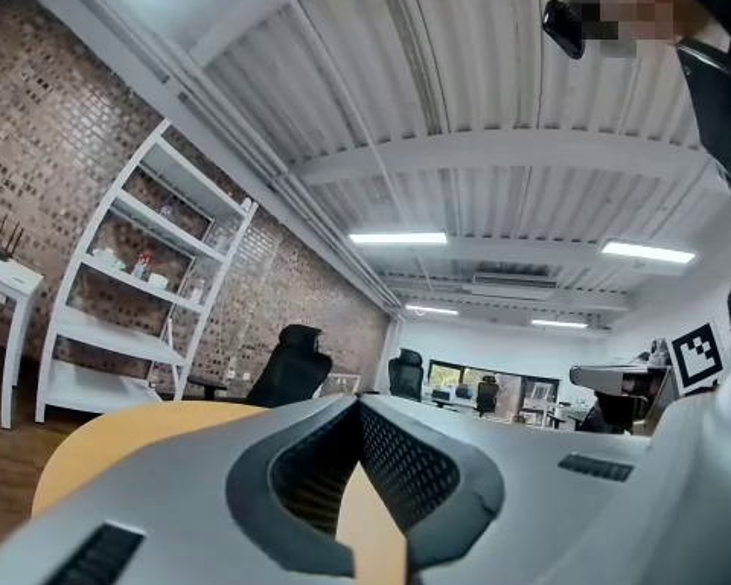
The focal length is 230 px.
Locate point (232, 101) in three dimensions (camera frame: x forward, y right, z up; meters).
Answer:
(1.694, -1.367, 1.931)

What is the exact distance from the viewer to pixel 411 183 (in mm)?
2405

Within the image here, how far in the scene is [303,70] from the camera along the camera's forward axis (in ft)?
4.45

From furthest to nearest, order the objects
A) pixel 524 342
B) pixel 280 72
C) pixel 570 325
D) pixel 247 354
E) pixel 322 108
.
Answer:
pixel 524 342, pixel 570 325, pixel 247 354, pixel 322 108, pixel 280 72

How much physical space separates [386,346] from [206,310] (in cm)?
528.3

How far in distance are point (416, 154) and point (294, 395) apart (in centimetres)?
199.8

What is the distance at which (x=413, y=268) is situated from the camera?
460.4cm

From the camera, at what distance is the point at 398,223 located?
10.601 ft

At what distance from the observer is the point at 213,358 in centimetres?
216.9

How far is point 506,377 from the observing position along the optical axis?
515.4cm

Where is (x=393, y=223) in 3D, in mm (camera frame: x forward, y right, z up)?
(3282, 418, 1020)

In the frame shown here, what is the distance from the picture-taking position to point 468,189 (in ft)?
7.42

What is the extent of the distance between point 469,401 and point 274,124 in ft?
12.59

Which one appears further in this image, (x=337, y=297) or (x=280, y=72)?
(x=337, y=297)

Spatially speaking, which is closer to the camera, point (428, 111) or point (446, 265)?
point (428, 111)

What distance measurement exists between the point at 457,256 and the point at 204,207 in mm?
3181

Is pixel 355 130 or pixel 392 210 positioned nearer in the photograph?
pixel 355 130

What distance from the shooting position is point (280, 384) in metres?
1.19

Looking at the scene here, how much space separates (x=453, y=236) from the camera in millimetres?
3194

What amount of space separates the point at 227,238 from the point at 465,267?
3757 millimetres

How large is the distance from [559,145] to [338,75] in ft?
5.55

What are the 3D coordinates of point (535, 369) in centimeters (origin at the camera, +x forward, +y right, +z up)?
(463.5, 396.1, -186.6)

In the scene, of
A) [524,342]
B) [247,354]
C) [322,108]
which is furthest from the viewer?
[524,342]
